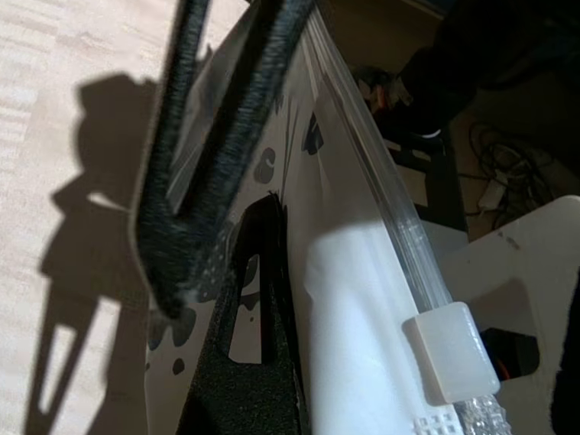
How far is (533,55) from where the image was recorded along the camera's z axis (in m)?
0.503

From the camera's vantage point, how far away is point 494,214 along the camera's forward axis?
1553 mm

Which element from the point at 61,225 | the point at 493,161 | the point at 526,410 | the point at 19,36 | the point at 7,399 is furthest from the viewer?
the point at 493,161

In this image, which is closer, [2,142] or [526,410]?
[2,142]

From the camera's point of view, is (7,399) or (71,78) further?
(71,78)

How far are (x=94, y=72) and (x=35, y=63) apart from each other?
2.9cm

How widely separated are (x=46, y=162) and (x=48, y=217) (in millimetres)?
28

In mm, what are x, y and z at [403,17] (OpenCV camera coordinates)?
(290, -521, 1354)

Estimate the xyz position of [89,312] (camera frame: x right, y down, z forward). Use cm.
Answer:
(-8.3, 3.9, 19.8)

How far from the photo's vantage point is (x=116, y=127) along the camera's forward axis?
0.805 ft

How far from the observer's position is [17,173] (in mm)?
210

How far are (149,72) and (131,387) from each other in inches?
6.64

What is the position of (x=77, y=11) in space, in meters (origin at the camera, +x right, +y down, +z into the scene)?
(-0.116, -0.113, 0.266)

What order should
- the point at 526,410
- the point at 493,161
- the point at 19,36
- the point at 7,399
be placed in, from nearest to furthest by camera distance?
the point at 7,399 < the point at 19,36 < the point at 526,410 < the point at 493,161

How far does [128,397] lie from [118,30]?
0.646 feet

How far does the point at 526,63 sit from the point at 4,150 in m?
0.484

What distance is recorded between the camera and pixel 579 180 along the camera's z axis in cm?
186.6

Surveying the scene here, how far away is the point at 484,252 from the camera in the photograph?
14.75 inches

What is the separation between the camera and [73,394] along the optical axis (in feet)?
0.594

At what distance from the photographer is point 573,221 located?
0.316 m

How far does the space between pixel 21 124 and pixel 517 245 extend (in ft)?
1.016

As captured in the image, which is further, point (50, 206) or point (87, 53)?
point (87, 53)

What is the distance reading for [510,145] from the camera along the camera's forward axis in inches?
69.70
